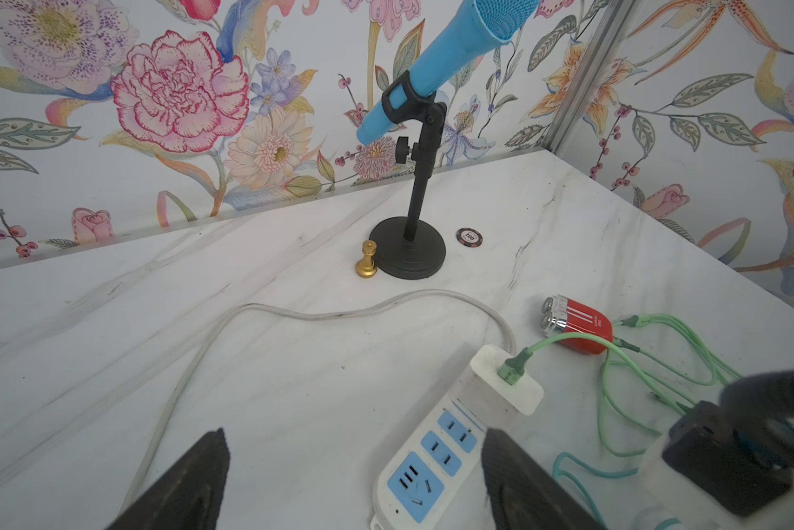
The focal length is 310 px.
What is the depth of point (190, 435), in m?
0.28
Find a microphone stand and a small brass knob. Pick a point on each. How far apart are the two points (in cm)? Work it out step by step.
Microphone stand: pixel (408, 257), depth ≈ 42.5 cm
Small brass knob: pixel (365, 268), depth ≈ 41.3 cm
Gap across the image ≈ 6.1 cm
Depth gap = 42.5 - 41.3 = 1.2 cm
Total distance = sqrt(gap across the image^2 + depth gap^2) = sqrt(6.1^2 + 1.2^2) = 6.2 cm
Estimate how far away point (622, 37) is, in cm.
59.6
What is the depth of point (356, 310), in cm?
38.6
